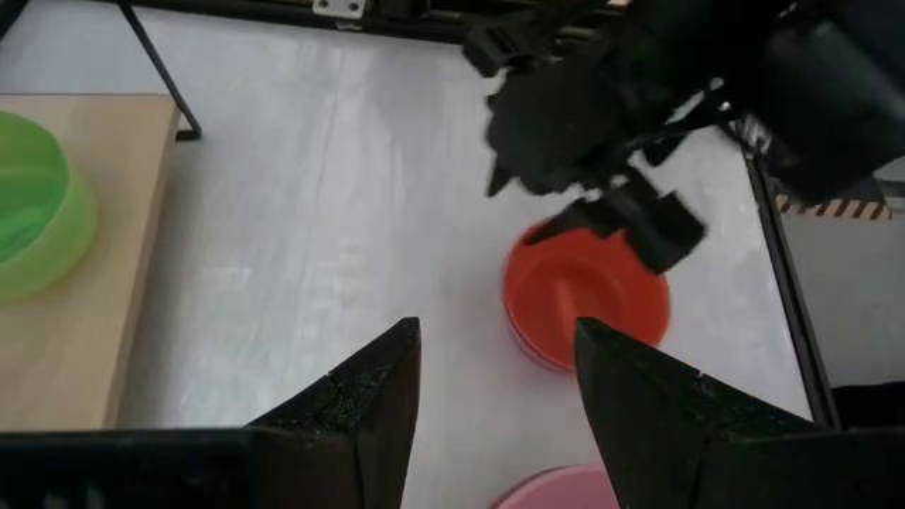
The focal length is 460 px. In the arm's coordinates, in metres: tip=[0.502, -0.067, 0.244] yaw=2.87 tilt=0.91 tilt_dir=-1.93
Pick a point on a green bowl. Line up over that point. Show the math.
Green bowl: pixel (43, 168)
Where the gripper would land: (437, 472)
Offset right in the image ≈ -0.273 m
Offset up in the image ≈ 0.170 m
Image right, in the arm's axes = (cos(yaw), sin(yaw)) = (cos(2.87), sin(2.87)) = (-0.963, 0.268)
Image up, in the arm's axes = (-sin(yaw), cos(yaw)) = (-0.268, -0.963)
Move = offset right * image right + offset up * image up = -0.273 * (-0.963, 0.268) + 0.170 * (-0.268, -0.963) = (0.217, -0.237) m
Target = tip + move = (0.502, -0.067) + (0.217, -0.237) = (0.719, -0.304) m
Distance to move = sqrt(0.217^2 + (-0.237)^2) = 0.321 m
Lined up already (within 0.02 m)? 0.321 >= 0.02, so no
